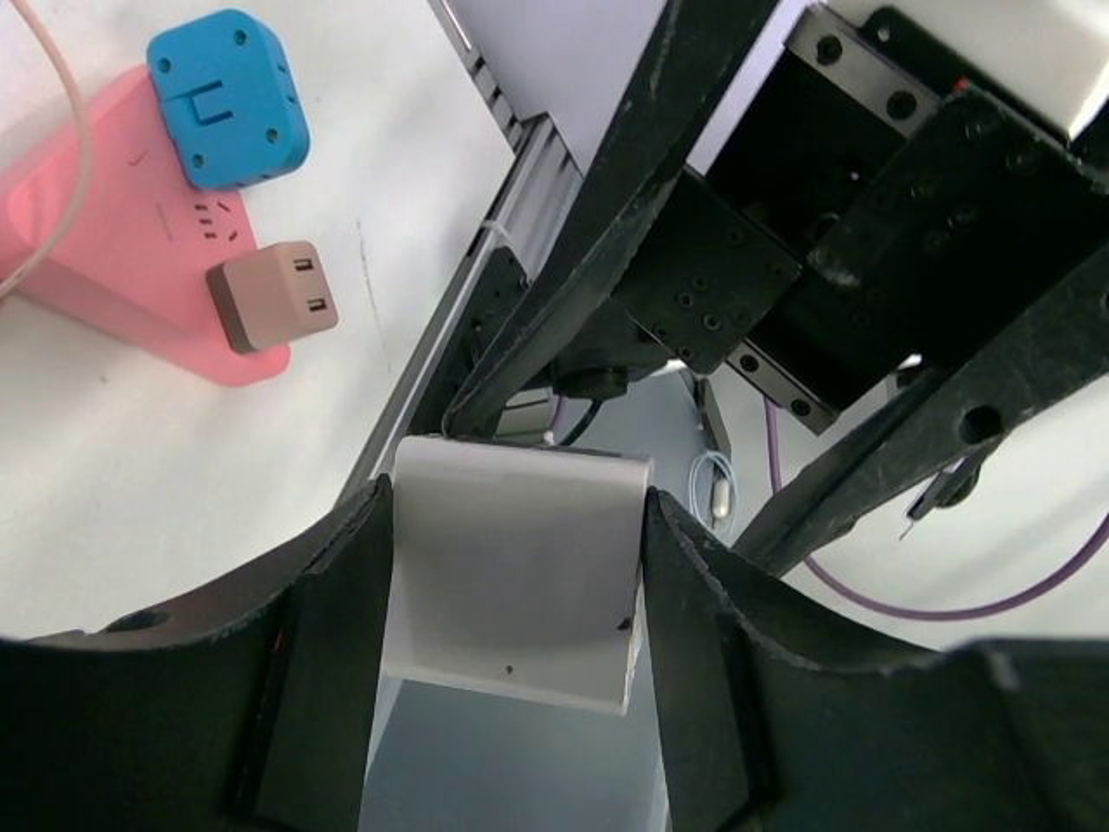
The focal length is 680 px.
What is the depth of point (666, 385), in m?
0.863
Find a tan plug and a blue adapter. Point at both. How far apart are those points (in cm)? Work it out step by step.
Tan plug: pixel (271, 295), depth ≈ 29.1 cm
Blue adapter: pixel (227, 96), depth ≈ 28.2 cm
Gap across the image ≈ 8.4 cm
Depth gap = 29.1 − 28.2 = 0.9 cm
Straight-line distance = √(gap across the image² + depth gap²) = √(8.4² + 0.9²) = 8.4 cm
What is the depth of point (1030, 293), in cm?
14.1
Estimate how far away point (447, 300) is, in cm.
51.0
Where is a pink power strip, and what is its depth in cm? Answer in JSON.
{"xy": [104, 193], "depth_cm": 26.0}
